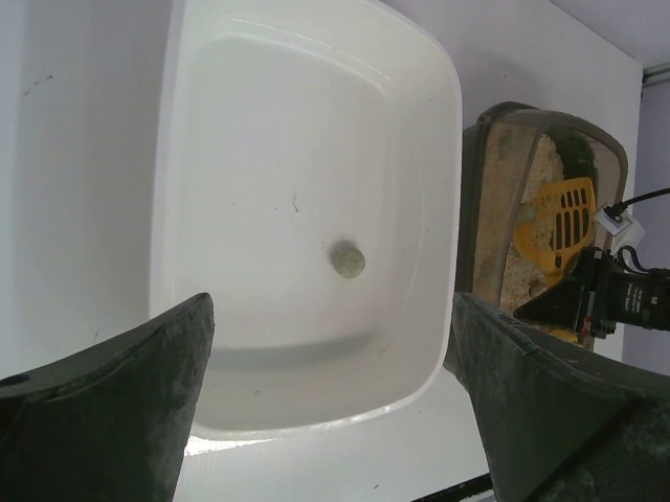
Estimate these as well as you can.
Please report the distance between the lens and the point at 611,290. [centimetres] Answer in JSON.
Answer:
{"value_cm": 44.2}
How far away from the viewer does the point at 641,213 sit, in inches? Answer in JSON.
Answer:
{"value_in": 33.0}
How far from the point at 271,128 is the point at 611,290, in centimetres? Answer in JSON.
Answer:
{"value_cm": 39.9}
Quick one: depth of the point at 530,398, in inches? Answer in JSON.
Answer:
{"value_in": 3.5}
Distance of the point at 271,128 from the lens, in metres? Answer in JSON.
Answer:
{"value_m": 0.378}
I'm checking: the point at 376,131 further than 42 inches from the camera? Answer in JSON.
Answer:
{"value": false}
